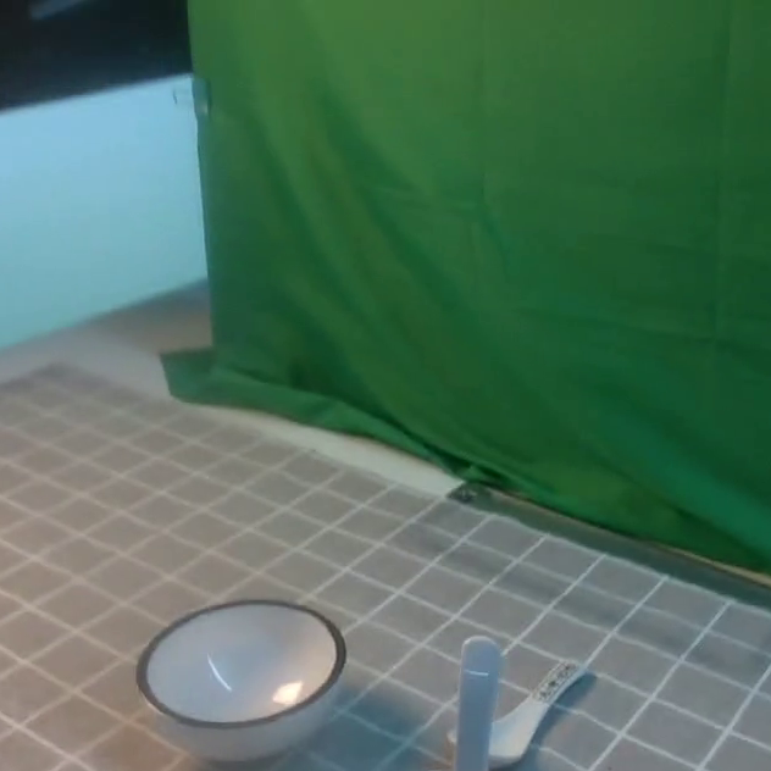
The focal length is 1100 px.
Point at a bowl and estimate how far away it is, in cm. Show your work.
Location: (242, 663)
Edges: (137, 680), (338, 680)
Size in pixels = 338 - 137 = 201 px
True size ≈ 10.8 cm
Distance from the camera = focal length * true size / size in pixels = 1100 * 10.8 / 201 = 59.1 cm
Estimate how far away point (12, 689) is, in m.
0.671
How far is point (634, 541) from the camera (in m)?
0.824
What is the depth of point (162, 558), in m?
0.800
